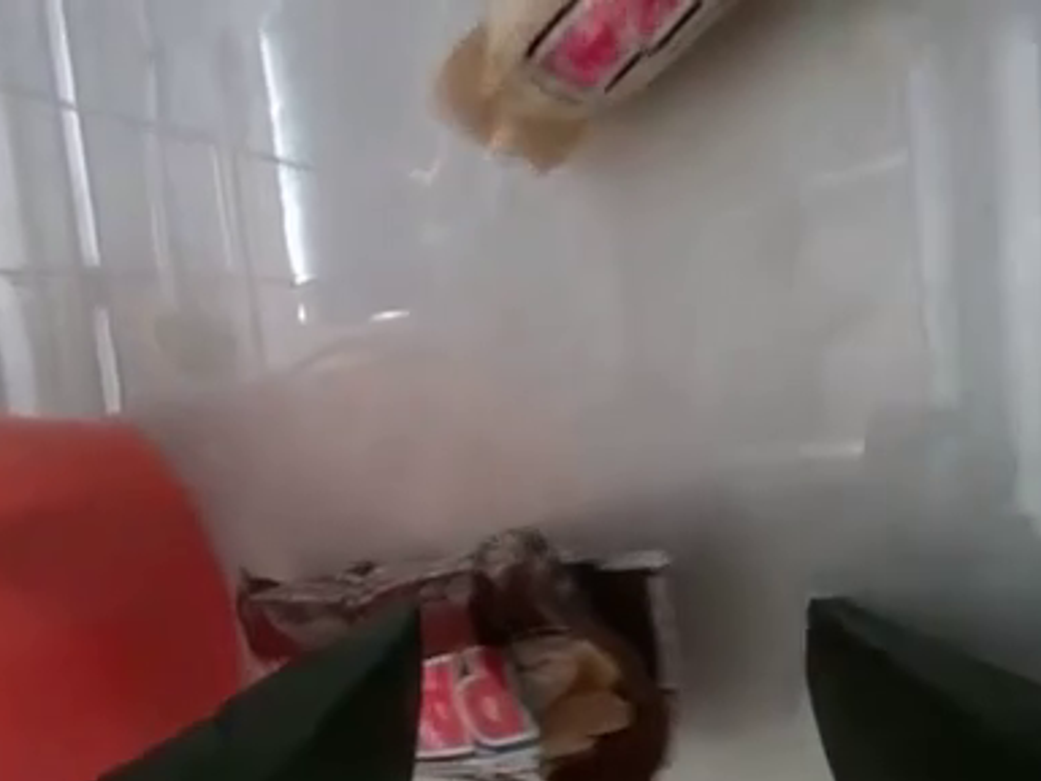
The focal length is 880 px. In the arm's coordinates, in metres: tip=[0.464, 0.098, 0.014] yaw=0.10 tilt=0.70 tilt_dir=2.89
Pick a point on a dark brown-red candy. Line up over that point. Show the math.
Dark brown-red candy: pixel (540, 676)
Where the gripper would land: (751, 597)
Gap right in the image ~ -0.017 m
Gap up in the image ~ -0.007 m
Image right, in the arm's axes = (cos(yaw), sin(yaw)) = (cos(0.10), sin(0.10)) = (0.995, 0.100)
Image up, in the arm's axes = (-sin(yaw), cos(yaw)) = (-0.100, 0.995)
Move = gap right * image right + gap up * image up = -0.017 * (0.995, 0.100) + (-0.007) * (-0.100, 0.995) = (-0.016, -0.009) m
New position = tip + move = (0.464, 0.098) + (-0.016, -0.009) = (0.448, 0.089) m
Distance to move = sqrt((-0.016)**2 + (-0.009)**2) = 0.018 m
Lined up already (within 0.02 m)? 0.018 < 0.02, so yes
